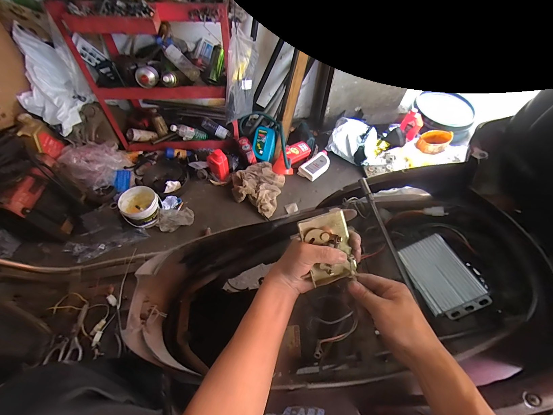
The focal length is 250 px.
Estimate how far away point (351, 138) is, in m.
1.525
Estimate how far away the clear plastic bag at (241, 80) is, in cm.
117.3
